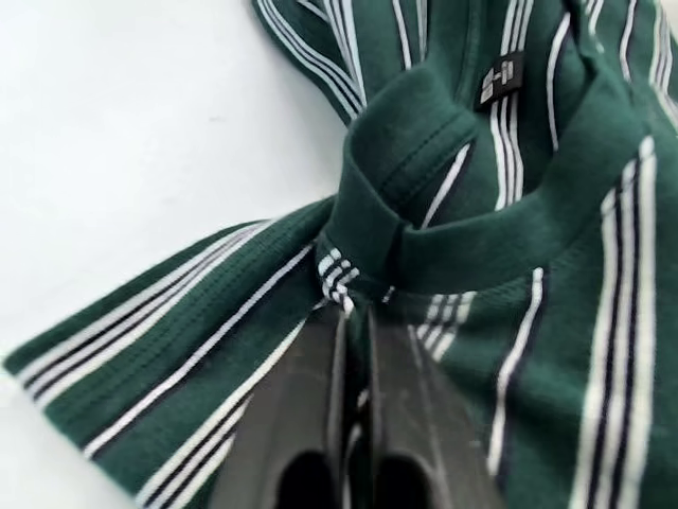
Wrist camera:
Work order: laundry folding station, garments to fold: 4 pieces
Q: For this image, determine the depth of the small dark label located at 498,79. Report lengths in centimetres.
A: I'd estimate 10.0 cm.
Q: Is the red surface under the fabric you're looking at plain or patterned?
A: The surface isn't red; it is white, and it looks plain.
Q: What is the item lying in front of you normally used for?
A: Wearing on the upper body
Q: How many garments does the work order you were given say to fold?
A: 4 pieces
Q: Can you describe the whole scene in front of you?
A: A crumpled green garment with white and dark stripes lies on a plain white surface. My two dark gripper fingers reach in from the bottom of the view, close to the fabric just below the neckline.
